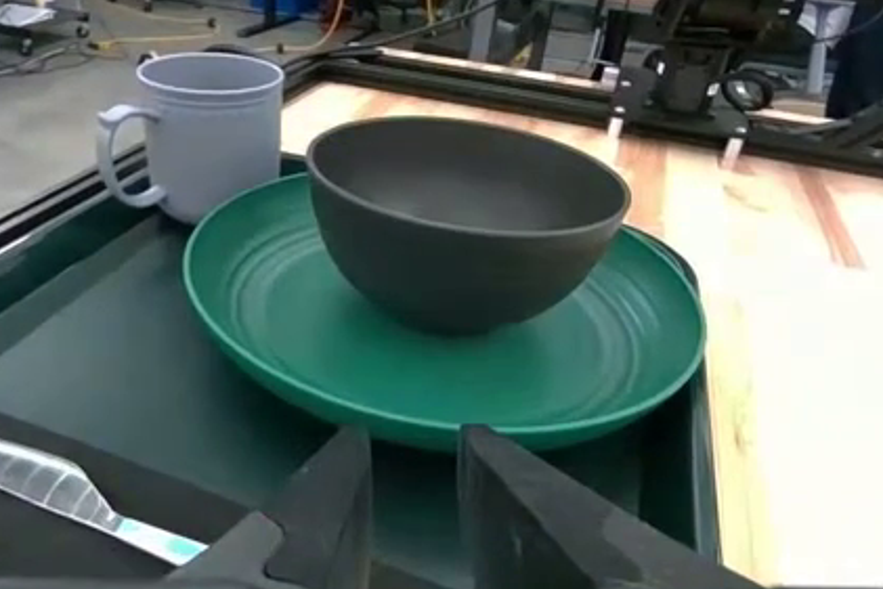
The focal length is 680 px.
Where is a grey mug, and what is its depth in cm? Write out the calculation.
Location: (204, 133)
Opposite edges: (98, 135), (280, 142)
Size in pixels = sqrt((280 - 98)**2 + (142 - 135)**2) = 182 px
Actual size ~ 10.8 cm
Distance from the camera = focal length * actual size / size in pixels = 680 * 10.8 / 182 = 40.4 cm
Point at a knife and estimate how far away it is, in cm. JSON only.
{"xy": [19, 474], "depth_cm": 25.2}
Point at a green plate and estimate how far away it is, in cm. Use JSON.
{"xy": [605, 363], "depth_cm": 33.2}
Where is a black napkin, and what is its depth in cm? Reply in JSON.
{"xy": [170, 487], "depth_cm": 25.7}
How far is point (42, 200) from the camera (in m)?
0.413
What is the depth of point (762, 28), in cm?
58.4
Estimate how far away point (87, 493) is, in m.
0.245
